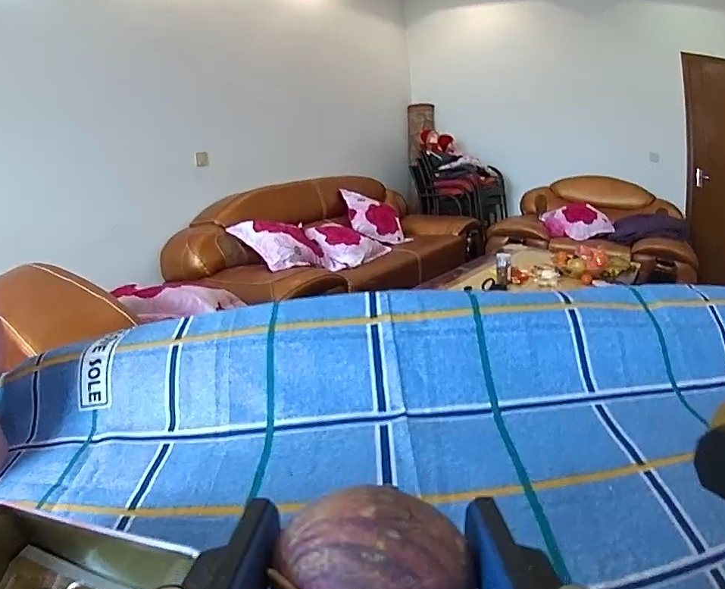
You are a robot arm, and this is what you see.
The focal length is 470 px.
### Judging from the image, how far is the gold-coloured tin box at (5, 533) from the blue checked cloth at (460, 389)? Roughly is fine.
~12 in

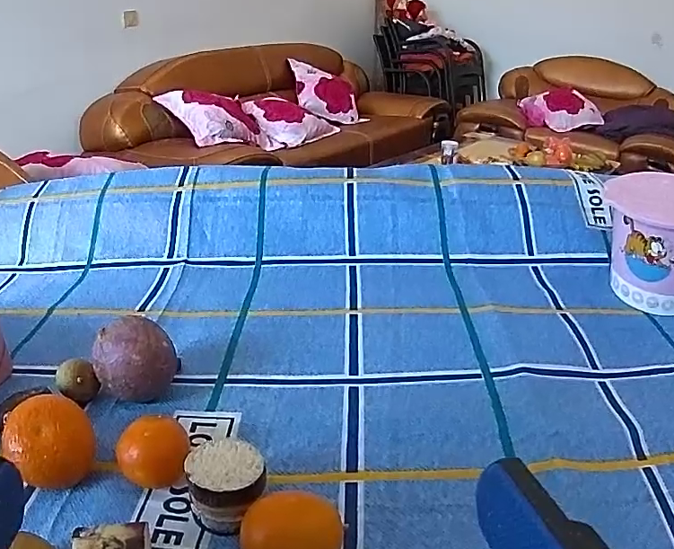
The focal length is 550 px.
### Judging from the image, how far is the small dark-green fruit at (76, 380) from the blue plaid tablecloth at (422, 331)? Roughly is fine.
~9 in

